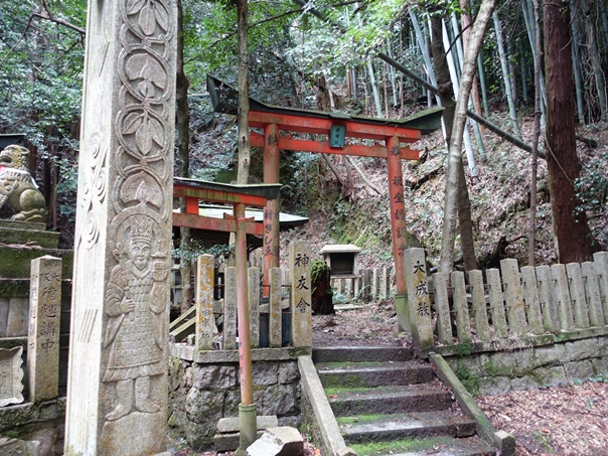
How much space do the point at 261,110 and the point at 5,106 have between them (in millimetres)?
9306

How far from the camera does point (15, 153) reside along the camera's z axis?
216 inches

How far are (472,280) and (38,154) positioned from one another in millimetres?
13013

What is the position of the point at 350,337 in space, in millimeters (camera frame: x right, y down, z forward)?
(734, 1718, 6532)

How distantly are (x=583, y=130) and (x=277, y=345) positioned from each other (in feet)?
38.9

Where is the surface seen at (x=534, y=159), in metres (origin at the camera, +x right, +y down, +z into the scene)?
(4.31, -1.28, 7.78)

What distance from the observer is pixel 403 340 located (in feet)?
19.2

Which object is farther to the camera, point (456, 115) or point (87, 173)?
point (456, 115)

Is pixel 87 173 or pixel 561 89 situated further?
pixel 561 89

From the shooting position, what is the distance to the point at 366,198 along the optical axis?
53.6ft

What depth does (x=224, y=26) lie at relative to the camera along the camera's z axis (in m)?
8.38

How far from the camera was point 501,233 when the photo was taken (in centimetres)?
1065

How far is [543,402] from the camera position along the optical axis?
17.8 ft

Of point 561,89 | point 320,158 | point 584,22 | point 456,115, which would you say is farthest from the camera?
point 320,158

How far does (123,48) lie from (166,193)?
3.66 ft

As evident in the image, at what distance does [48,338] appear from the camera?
4181mm

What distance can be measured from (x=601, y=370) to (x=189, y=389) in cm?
593

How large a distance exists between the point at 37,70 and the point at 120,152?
1075 cm

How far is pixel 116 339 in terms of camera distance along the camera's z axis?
289 centimetres

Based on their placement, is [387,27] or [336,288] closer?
[387,27]

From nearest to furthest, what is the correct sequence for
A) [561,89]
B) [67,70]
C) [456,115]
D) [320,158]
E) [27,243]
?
[27,243] → [456,115] → [561,89] → [67,70] → [320,158]

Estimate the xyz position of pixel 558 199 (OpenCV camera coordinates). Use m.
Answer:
(4.76, -0.53, 7.77)

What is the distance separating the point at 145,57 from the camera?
10.7ft
